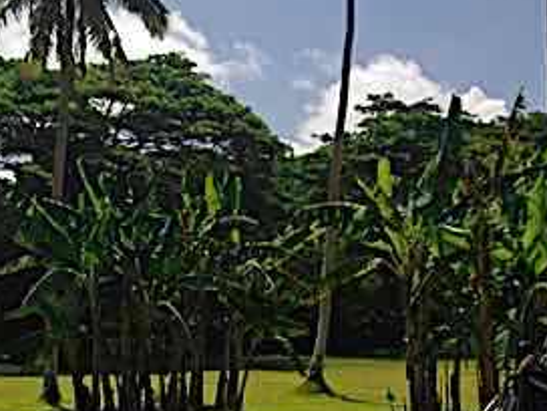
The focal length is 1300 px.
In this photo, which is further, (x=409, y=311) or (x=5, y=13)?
(x=5, y=13)

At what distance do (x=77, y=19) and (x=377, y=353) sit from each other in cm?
3313

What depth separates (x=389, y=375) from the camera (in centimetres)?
4645

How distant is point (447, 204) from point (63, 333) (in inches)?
370

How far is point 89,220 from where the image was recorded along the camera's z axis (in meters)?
28.2

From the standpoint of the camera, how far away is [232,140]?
6022 cm

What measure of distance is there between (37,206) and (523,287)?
1050 cm

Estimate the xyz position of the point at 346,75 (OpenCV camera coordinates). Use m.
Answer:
(2.05, -3.66, 37.71)

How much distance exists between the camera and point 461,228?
79.2 ft

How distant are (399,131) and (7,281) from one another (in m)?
21.8

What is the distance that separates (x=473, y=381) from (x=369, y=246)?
1649cm

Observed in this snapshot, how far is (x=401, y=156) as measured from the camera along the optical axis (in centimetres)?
6637

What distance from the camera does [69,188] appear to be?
56839 millimetres

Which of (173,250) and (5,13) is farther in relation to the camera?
(5,13)

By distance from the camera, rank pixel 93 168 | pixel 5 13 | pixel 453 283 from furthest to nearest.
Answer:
pixel 93 168, pixel 5 13, pixel 453 283

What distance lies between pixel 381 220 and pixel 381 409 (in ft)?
23.1

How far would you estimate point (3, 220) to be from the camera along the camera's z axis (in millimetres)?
56369

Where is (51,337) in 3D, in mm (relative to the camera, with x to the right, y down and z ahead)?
(-4997, 2964, 29001)

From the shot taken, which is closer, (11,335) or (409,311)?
(409,311)

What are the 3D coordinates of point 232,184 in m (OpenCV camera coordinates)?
(-0.93, -0.47, 29.42)

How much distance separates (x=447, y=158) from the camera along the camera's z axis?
80.0 feet

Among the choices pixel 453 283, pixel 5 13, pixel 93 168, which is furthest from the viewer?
pixel 93 168

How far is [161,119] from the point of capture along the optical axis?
196 feet
